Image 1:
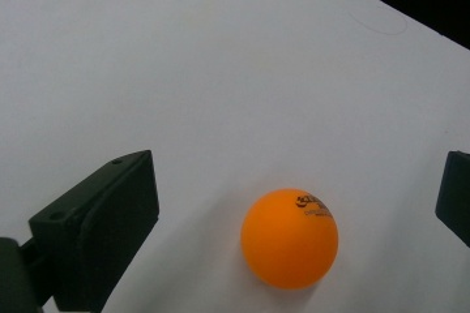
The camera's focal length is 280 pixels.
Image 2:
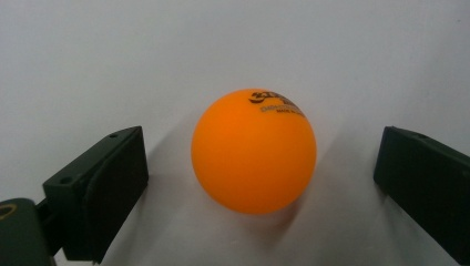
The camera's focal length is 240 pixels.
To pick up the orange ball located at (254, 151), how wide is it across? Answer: 38 mm
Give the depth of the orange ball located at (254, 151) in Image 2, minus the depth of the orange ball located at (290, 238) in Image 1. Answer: -39 mm
